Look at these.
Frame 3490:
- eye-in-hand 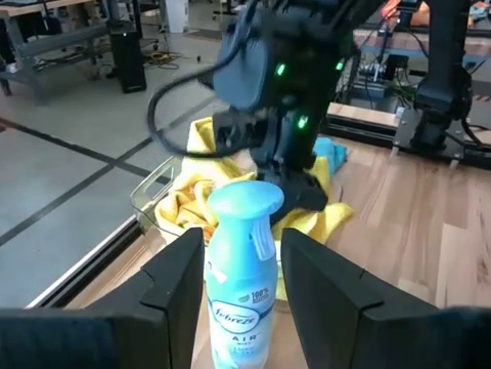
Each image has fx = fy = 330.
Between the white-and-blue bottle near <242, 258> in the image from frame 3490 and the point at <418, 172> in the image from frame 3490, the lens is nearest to the white-and-blue bottle near <242, 258> in the image from frame 3490.
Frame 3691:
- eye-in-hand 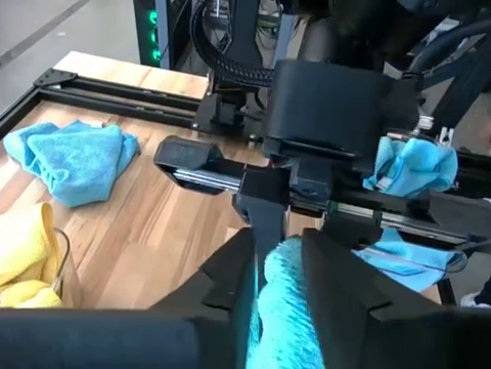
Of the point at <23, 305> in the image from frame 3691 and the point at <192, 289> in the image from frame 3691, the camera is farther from the point at <23, 305> in the image from frame 3691.
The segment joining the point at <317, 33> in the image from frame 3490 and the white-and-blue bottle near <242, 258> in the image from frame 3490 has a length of nineteen centimetres.
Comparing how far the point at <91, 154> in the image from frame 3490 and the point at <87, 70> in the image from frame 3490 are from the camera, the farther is the point at <87, 70> in the image from frame 3490.
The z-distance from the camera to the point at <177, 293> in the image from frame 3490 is six centimetres.
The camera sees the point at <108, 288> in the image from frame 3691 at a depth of forty-two centimetres.
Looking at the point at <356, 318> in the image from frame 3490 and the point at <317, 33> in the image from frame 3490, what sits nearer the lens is the point at <356, 318> in the image from frame 3490.
